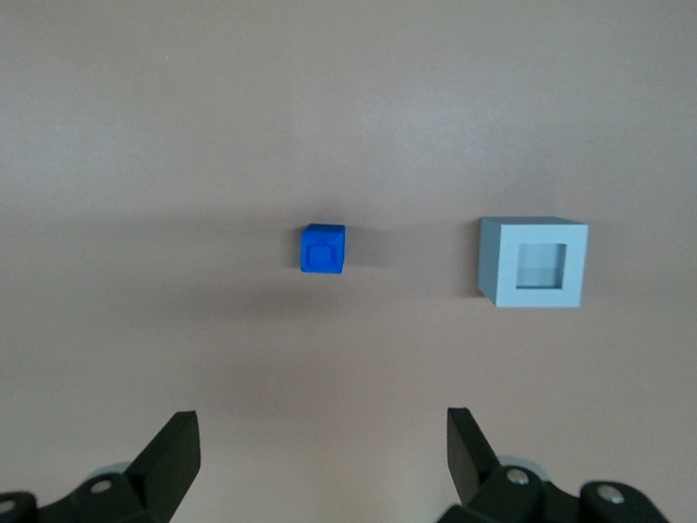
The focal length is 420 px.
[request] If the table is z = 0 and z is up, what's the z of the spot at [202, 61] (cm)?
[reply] 0.0
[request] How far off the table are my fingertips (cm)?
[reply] 37.8
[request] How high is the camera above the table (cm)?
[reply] 51.8
